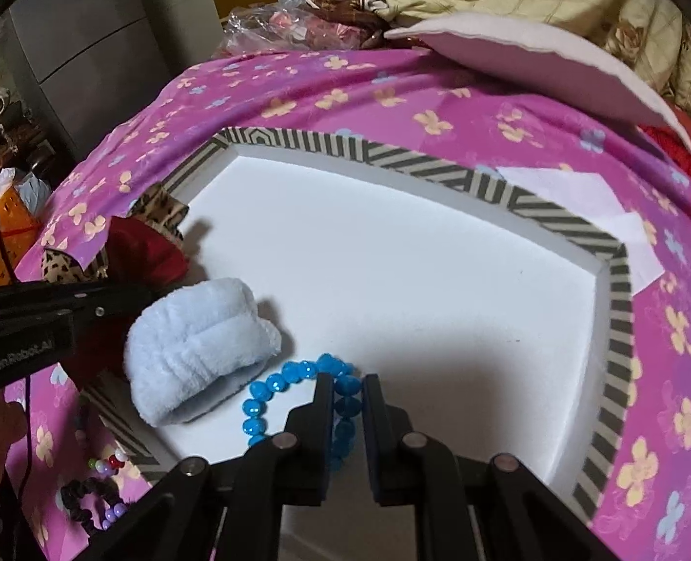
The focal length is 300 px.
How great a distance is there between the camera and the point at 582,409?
0.11 meters

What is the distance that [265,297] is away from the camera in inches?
6.77

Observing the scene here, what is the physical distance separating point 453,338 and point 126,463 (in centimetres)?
21.1

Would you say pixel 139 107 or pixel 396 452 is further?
pixel 139 107

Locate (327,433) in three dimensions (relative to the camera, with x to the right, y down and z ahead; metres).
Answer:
(-0.005, 0.046, 0.081)

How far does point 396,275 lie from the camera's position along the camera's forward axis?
0.17 meters

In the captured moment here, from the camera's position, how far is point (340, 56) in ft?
1.46

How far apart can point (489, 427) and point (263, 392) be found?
0.11 m

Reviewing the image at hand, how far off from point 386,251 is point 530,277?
9.1cm

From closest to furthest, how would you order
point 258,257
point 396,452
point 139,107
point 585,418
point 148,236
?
1. point 396,452
2. point 585,418
3. point 148,236
4. point 258,257
5. point 139,107

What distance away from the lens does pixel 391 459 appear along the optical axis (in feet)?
0.23

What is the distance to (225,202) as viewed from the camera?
0.750 ft

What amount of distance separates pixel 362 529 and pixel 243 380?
93 millimetres

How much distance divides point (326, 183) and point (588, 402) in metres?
0.22

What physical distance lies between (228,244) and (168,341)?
0.10 m

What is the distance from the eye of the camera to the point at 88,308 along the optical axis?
108mm

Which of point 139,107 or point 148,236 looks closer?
point 148,236

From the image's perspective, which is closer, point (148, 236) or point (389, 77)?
point (148, 236)

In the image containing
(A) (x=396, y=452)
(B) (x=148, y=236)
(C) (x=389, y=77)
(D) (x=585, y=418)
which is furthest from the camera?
(C) (x=389, y=77)

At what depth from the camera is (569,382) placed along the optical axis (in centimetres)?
12.0

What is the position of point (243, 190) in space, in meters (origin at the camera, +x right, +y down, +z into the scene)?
(-0.085, -0.076, 0.233)

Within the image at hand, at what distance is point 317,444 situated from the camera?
7.6 cm

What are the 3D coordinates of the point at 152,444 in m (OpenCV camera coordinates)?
(-0.105, 0.086, 0.118)
